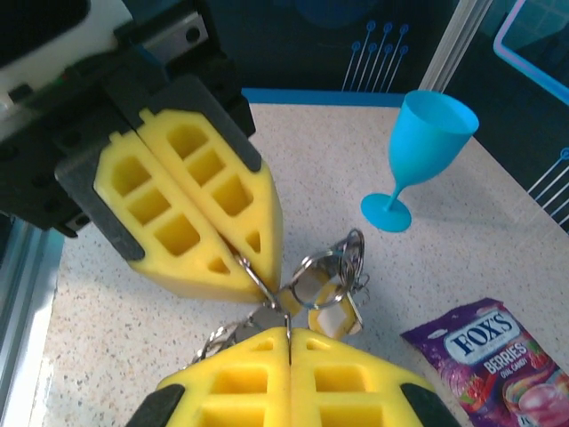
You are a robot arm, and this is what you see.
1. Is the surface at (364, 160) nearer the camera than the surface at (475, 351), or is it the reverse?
The surface at (475, 351), it seems.
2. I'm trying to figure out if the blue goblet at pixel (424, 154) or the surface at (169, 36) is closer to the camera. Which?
I'd say the surface at (169, 36).
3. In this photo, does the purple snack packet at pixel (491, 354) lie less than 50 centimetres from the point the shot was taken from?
yes
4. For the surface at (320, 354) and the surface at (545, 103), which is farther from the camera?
The surface at (545, 103) is further away.
